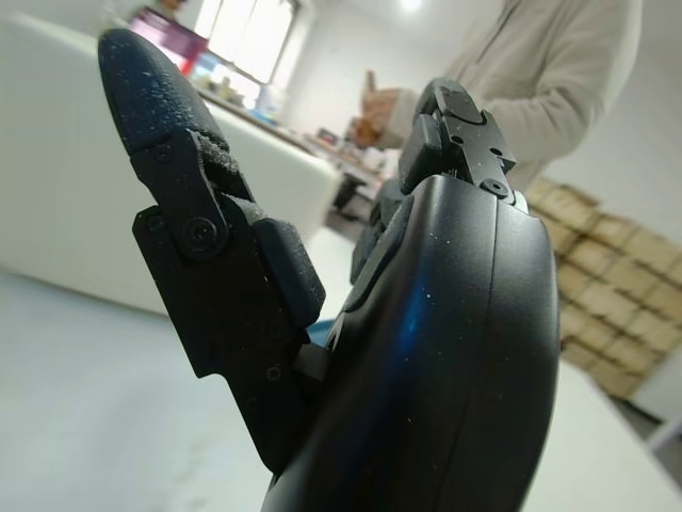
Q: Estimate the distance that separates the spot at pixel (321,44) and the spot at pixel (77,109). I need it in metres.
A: 3.470m
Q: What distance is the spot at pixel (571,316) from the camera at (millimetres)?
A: 2961mm
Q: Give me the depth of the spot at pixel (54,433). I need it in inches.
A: 6.1in
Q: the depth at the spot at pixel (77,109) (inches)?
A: 7.3in
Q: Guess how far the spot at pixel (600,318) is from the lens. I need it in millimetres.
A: 2815mm
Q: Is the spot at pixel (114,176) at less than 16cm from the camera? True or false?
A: false
